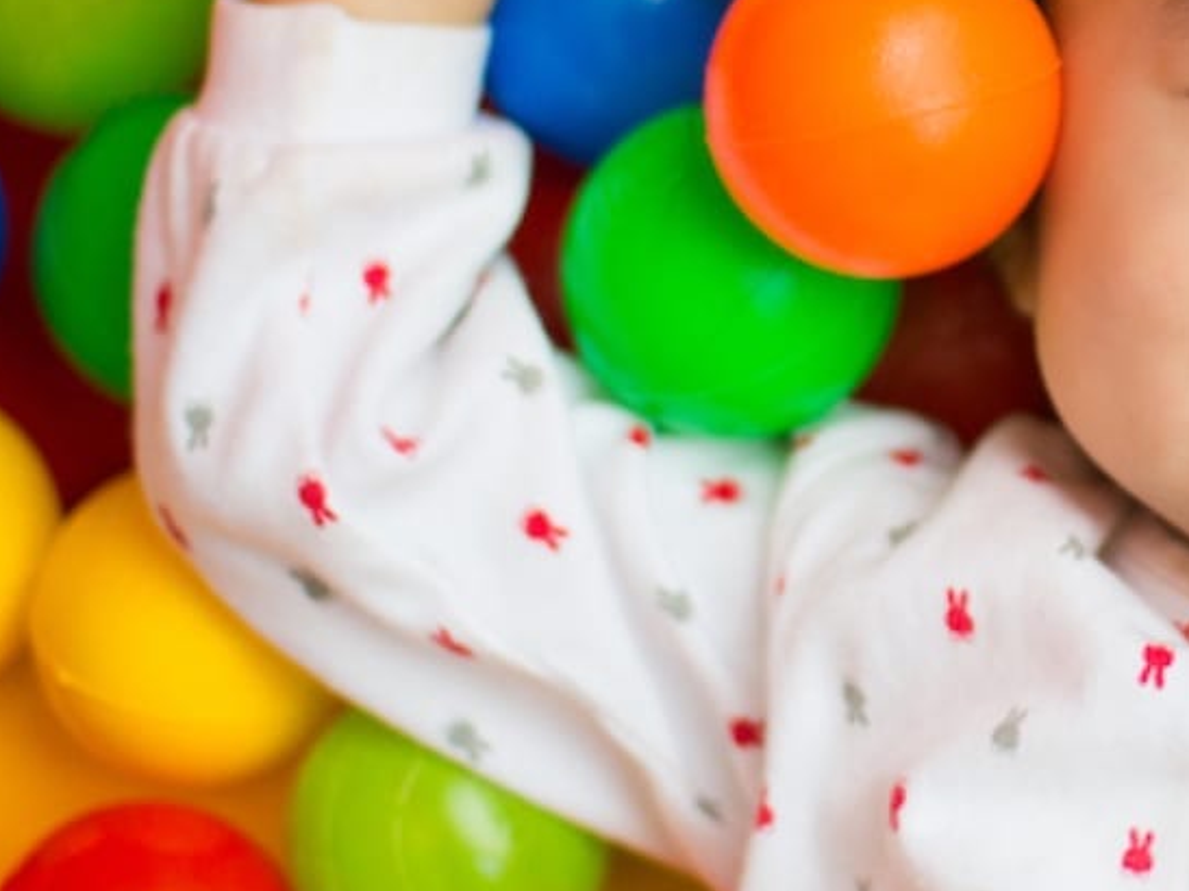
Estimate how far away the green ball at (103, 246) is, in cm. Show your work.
Edges: (161, 94), (108, 396)
Actual size: about 5.6 cm
Size in the image = sqrt((161 - 108)^2 + (396 - 94)^2) = 307 px
Focal length: about 4670 px
Distance = focal length * actual size / size in the image = 4670 * 5.6 / 307 = 85.2 cm
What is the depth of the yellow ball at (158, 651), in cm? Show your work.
Edges: (65, 520), (283, 764)
Actual size: about 5.9 cm
Size in the image = sqrt((283 - 65)^2 + (764 - 520)^2) = 327 px
Distance = focal length * actual size / size in the image = 4670 * 5.9 / 327 = 84.3 cm
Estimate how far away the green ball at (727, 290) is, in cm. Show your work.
Edges: (588, 172), (845, 402)
Actual size: about 6.0 cm
Size in the image = sqrt((845 - 588)^2 + (402 - 172)^2) = 345 px
Distance = focal length * actual size / size in the image = 4670 * 6.0 / 345 = 81.2 cm
